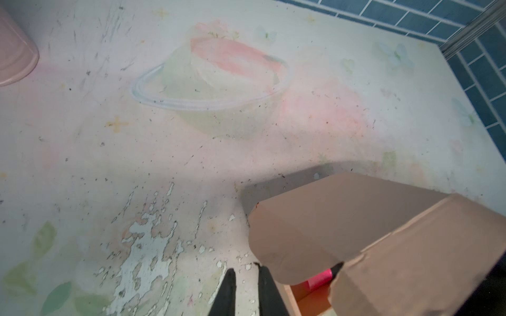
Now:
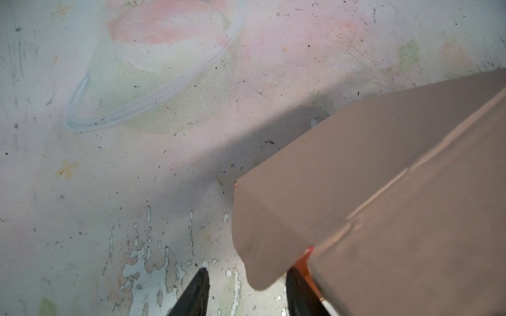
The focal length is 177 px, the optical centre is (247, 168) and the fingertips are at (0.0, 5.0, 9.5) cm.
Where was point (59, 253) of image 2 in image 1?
[79, 189]
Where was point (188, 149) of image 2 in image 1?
[220, 153]
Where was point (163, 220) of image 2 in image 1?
[180, 199]
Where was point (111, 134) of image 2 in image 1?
[164, 115]
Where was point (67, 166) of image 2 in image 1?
[118, 122]
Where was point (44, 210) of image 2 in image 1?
[82, 147]
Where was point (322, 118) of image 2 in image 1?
[323, 175]
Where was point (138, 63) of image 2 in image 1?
[204, 75]
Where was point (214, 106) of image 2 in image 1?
[250, 131]
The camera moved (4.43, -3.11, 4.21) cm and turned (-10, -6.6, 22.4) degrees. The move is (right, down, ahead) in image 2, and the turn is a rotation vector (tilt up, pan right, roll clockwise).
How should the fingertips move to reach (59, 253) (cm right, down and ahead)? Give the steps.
In image 1: (79, 189)
Lens distortion: small
Corrected for the turn = (79, 189) rotated by (10, 6.6, -22.4) degrees = (130, 210)
Shift in x = 130 - 59 = 71 px
Pixels from centre = 130 - 247 = -117 px
Depth = (focal length × move right - pixels from centre × move ahead) / shift = (177 × 4.43 - (-117) × 4.21) / 71 = (784.11 - (-492.57)) / 71 = 1276.68 / 71 = 18.0 cm
Right of the camera ≈ -19.2 cm
Down from the camera ≈ 8.0 cm
Offset = (right, down, depth) - fingertips = (-19.2, 8.0, 18.0) - (0.0, 5.0, 9.5) = (-19.2, 3.0, 8.5) cm
Between the fingers? no
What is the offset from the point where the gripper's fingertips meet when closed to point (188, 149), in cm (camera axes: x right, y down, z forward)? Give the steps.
In image 1: (220, 153)
Lens distortion: small
Corrected for the turn = (220, 153) rotated by (10, 6.6, -22.4) degrees = (230, 130)
Shift in x = 230 - 188 = 42 px
Pixels from centre = 230 - 247 = -17 px
Depth = (focal length × move right - pixels from centre × move ahead) / shift = (177 × 4.43 - (-17) × 4.21) / 42 = (784.11 - (-71.57)) / 42 = 855.68 / 42 = 20.4 cm
Right of the camera ≈ -6.7 cm
Down from the camera ≈ -2.0 cm
Offset = (right, down, depth) - fingertips = (-6.7, -2.0, 20.4) - (0.0, 5.0, 9.5) = (-6.7, -7.0, 10.9) cm
Between the fingers? no
